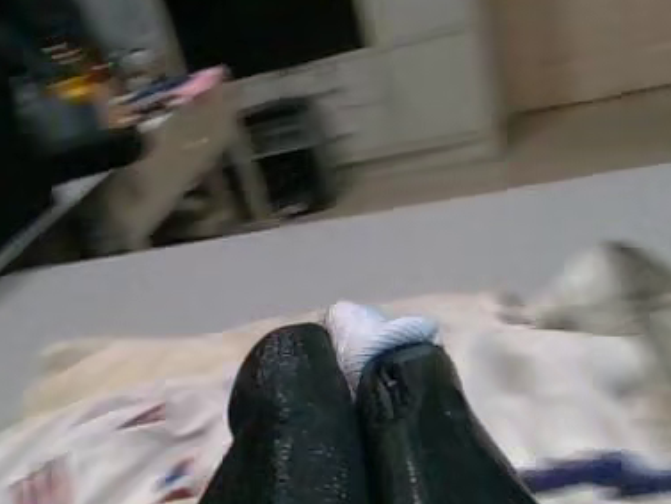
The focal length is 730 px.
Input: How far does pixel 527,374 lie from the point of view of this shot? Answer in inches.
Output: 12.6 in.
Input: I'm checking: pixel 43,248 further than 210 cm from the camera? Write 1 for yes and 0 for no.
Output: 0
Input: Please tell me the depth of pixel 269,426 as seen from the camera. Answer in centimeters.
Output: 7.2 cm.
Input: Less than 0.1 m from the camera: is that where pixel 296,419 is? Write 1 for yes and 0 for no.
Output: 1
